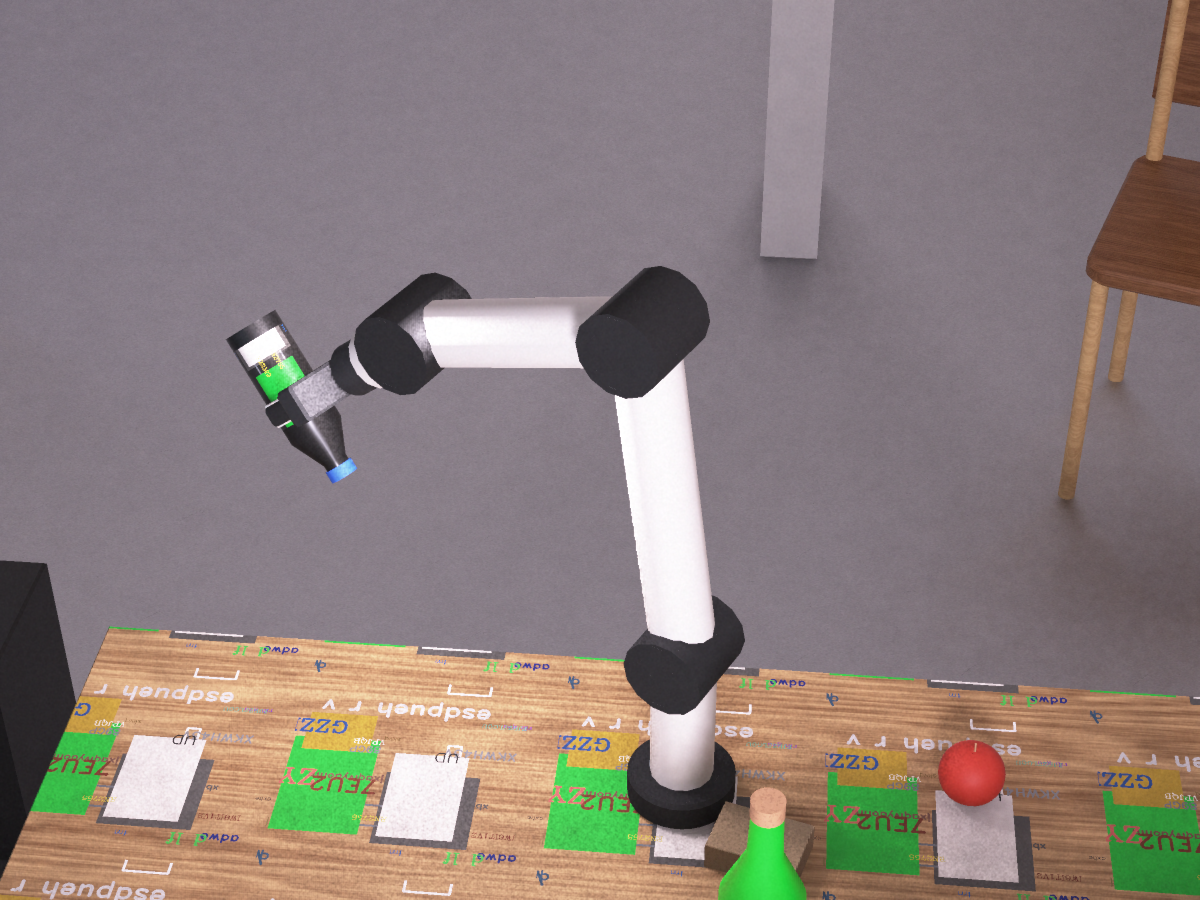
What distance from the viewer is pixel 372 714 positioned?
2.25 metres

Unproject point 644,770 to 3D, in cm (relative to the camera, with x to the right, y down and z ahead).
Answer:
(4.5, 32.6, 213.8)

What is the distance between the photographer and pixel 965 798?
2115 millimetres

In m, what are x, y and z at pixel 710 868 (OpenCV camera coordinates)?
(0.109, 0.414, 2.078)

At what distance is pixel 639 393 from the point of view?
1.83m

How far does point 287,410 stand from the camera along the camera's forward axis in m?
2.05

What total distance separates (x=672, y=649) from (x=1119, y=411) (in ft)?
6.60

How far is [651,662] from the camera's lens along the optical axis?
200.9 cm

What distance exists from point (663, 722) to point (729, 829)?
0.13 meters

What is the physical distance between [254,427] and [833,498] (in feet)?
3.40

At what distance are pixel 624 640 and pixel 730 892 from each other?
59.47 inches

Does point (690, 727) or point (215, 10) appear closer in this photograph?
point (690, 727)

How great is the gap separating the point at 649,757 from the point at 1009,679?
3.989ft

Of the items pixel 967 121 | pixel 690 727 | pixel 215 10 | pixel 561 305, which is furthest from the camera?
pixel 215 10

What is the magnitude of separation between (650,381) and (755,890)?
0.44 metres

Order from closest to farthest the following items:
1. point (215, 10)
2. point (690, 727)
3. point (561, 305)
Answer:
point (561, 305)
point (690, 727)
point (215, 10)

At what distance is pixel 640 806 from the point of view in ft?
6.97

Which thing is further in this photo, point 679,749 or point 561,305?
point 679,749

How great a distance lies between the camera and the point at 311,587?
340.3 cm

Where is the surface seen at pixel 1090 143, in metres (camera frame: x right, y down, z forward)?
(1.071, -0.669, 4.586)

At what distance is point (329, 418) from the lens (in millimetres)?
2141

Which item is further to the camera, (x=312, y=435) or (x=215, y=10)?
(x=215, y=10)

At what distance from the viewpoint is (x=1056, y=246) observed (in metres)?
4.24
